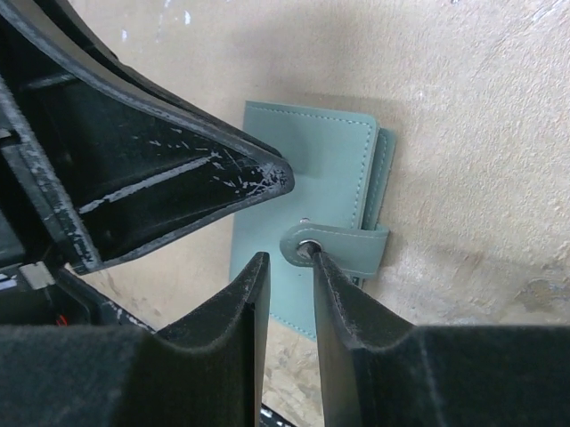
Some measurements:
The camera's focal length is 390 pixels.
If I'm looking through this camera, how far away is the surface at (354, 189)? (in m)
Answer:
Around 0.158 meters
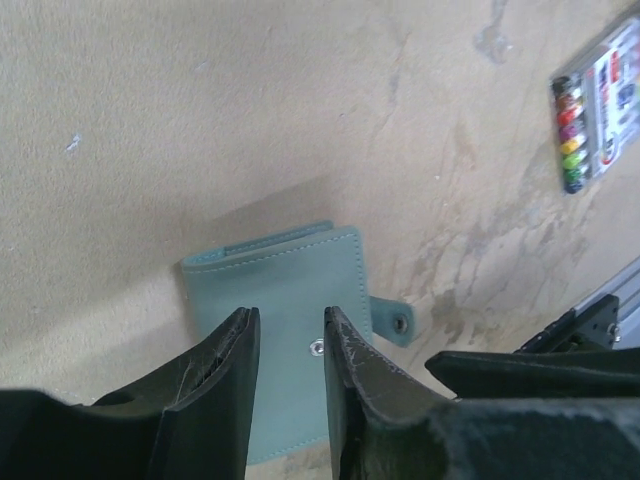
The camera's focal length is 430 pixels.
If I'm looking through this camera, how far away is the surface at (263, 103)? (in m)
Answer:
Around 0.182 meters
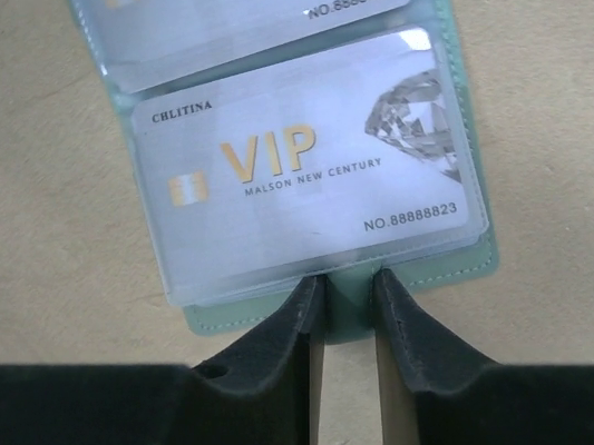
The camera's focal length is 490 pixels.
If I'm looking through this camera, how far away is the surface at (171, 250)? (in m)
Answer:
Around 0.149 meters
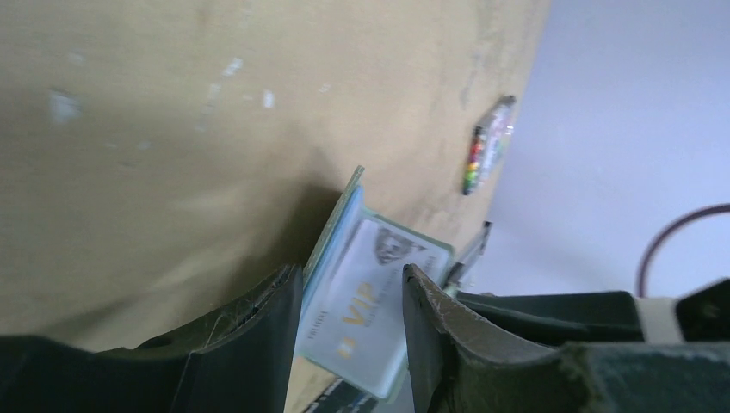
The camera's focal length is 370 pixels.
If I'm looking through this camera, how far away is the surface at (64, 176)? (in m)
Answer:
Around 0.096 meters
